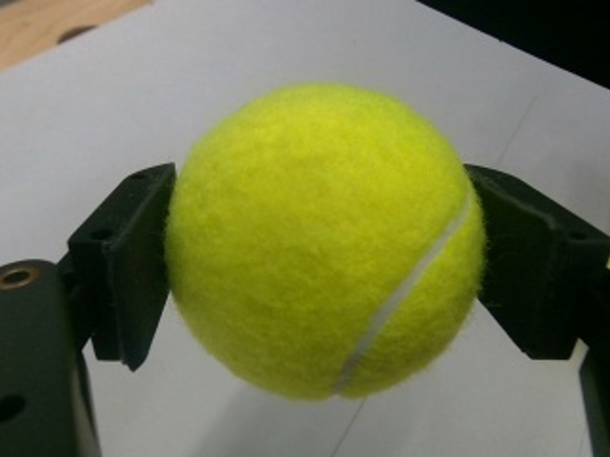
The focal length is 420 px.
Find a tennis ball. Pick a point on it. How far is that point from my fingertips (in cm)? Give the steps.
Where the fingertips would meet: pixel (307, 210), depth ≈ 10.8 cm
Tennis ball: pixel (325, 225), depth ≈ 5.4 cm
Ahead = object depth - fingertip depth = 5.4 - 10.8 = -5.4 cm
Right of the fingertips ≈ 0.0 cm
Down from the fingertips ≈ 0.4 cm
Total distance = √(ahead² + right² + down²) = √((-5.4)² + 0.0² + 0.4²) = 5.4 cm
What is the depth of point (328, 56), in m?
0.338
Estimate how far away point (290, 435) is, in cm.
17.3
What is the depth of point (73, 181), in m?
0.230
